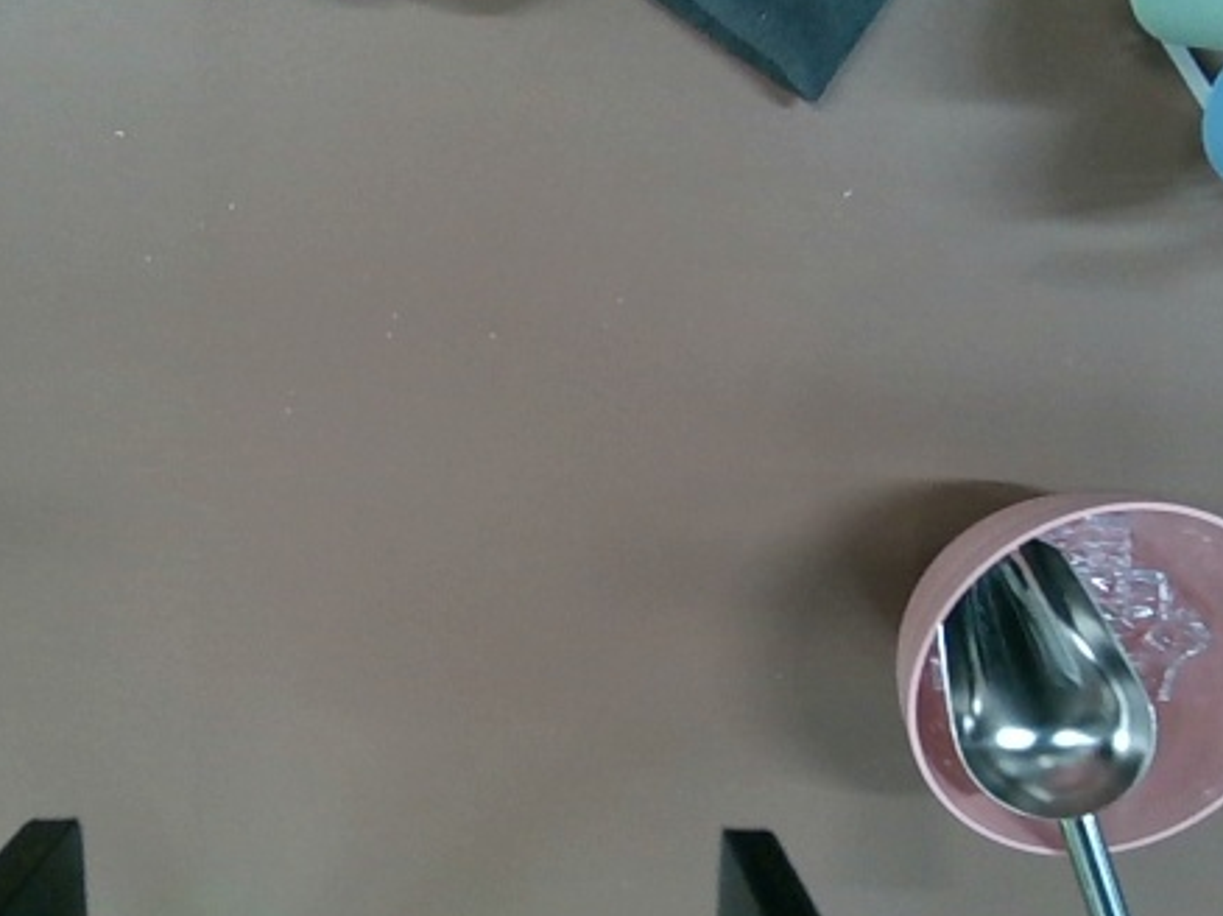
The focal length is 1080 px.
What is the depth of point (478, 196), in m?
0.558
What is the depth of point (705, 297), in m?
0.573
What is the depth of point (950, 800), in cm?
55.8
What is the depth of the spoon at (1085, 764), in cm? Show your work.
Real size ≈ 8.4 cm
Opposite edges: (1011, 808), (1155, 723)
Size in the image = √((1155 - 1011)² + (808 - 723)²) = 167 px
Depth = focal length · real size / size in the image = 1080 · 8.4 / 167 = 54.3 cm
